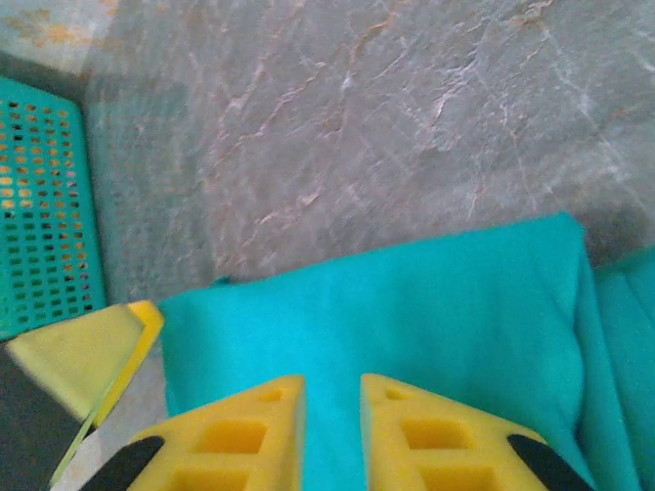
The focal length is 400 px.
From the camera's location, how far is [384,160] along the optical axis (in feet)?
0.40

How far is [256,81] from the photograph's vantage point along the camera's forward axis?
170 mm

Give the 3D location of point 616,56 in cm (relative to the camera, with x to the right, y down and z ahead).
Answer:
(5.5, -3.6, 7.6)

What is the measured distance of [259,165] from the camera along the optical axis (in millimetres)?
174

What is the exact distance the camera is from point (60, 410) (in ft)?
0.44

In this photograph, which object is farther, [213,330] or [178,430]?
[213,330]

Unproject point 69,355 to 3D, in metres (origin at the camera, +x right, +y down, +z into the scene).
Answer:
(-0.092, 0.040, 0.139)

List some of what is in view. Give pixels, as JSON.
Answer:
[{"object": "cloth", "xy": [409, 308]}]

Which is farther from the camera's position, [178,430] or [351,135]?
[351,135]

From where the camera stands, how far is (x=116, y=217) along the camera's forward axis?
1.190 ft

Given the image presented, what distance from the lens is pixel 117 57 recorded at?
317 millimetres

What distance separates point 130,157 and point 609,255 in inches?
12.79

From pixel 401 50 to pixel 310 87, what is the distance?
0.135ft

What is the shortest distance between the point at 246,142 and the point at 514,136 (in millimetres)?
122

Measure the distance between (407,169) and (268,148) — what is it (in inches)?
2.88

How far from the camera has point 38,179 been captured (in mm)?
377

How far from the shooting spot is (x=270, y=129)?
165 mm

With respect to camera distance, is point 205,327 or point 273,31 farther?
point 205,327
